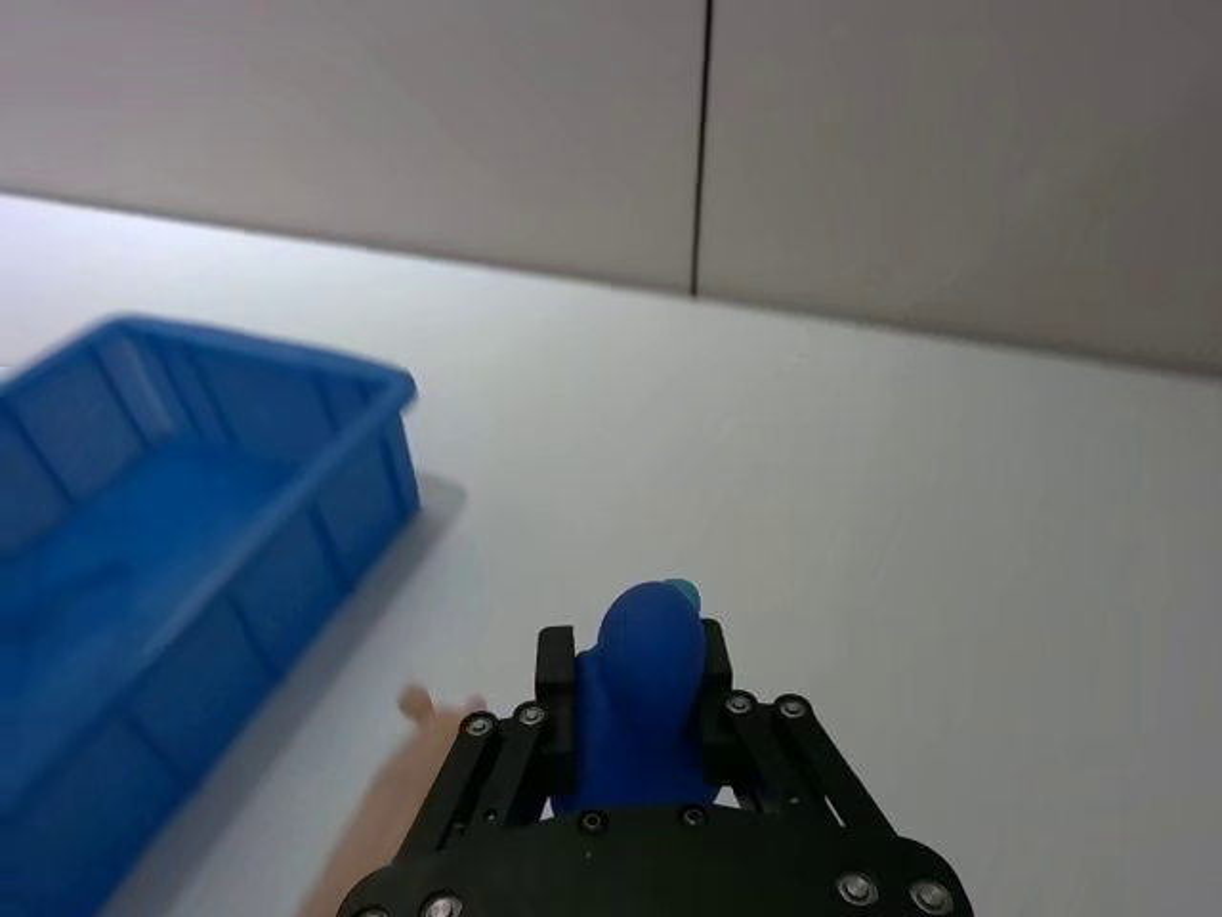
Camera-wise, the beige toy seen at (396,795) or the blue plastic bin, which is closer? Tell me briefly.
Should be the beige toy.
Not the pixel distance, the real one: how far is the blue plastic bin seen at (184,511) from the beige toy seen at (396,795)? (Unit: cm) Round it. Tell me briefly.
22cm or so.
